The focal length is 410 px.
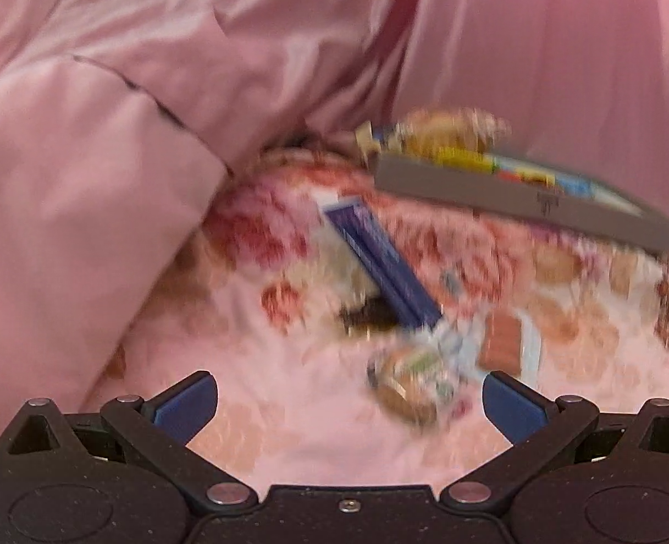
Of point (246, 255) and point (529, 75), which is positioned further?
point (529, 75)

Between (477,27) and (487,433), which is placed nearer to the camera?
(487,433)

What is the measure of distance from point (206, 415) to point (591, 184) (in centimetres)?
63.5

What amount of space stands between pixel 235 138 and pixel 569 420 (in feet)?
1.039

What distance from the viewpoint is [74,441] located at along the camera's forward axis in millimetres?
67

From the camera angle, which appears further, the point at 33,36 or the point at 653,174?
the point at 653,174

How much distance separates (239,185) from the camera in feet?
1.230

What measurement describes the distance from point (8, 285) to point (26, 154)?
0.074 meters

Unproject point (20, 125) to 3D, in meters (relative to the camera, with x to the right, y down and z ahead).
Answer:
(-0.176, -0.082, 0.169)

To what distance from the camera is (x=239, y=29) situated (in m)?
0.412

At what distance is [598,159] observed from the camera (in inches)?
21.67

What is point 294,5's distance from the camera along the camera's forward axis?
0.461m

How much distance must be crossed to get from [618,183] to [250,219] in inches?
23.05

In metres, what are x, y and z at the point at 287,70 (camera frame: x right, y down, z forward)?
(-0.050, -0.210, 0.395)

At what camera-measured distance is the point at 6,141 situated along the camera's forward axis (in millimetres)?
159

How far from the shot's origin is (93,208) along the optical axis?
199 mm

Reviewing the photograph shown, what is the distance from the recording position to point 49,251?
6.74 inches

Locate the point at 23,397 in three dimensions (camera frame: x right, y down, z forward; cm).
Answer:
(-14.1, 5.6, 14.1)

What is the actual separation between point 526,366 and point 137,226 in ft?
0.952

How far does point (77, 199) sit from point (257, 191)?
7.60 inches

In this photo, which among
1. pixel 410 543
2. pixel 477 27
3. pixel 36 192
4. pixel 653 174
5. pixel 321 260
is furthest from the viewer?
pixel 653 174

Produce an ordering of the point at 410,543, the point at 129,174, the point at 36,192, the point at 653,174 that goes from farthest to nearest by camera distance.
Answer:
1. the point at 653,174
2. the point at 129,174
3. the point at 36,192
4. the point at 410,543

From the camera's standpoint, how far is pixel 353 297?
12.93 inches
